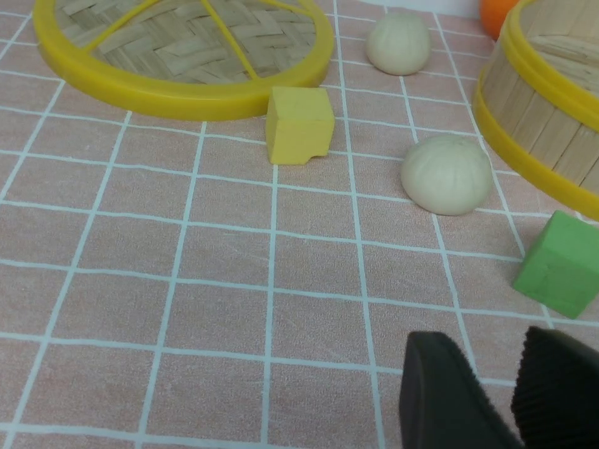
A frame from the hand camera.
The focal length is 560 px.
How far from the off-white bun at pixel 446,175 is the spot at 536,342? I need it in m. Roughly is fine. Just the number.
0.23

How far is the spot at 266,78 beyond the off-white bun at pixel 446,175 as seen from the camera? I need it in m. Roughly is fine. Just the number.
0.06

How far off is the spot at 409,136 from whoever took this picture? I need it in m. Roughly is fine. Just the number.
0.40

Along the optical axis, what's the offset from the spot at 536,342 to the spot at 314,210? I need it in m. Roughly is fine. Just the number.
0.22

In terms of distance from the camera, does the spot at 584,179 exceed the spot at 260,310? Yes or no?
Yes

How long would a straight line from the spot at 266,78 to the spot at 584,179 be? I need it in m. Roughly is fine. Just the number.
0.21

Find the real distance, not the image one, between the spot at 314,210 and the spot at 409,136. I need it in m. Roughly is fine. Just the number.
0.11

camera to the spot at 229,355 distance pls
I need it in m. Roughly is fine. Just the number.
0.25

